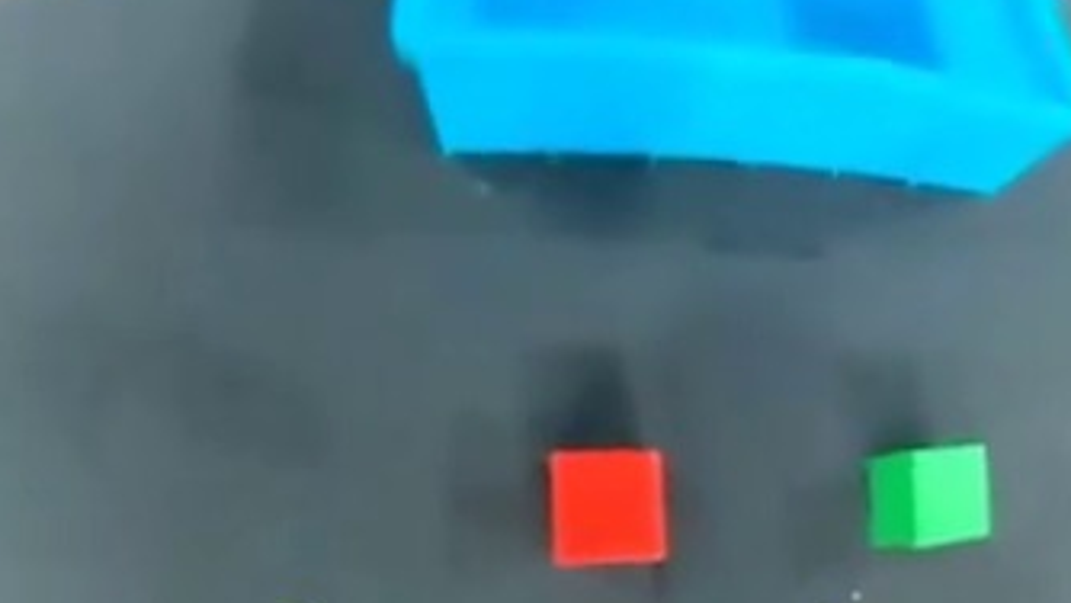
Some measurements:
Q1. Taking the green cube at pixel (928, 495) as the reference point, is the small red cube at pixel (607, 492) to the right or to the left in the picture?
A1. Left

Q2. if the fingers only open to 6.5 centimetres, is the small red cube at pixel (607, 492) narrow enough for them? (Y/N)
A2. Y

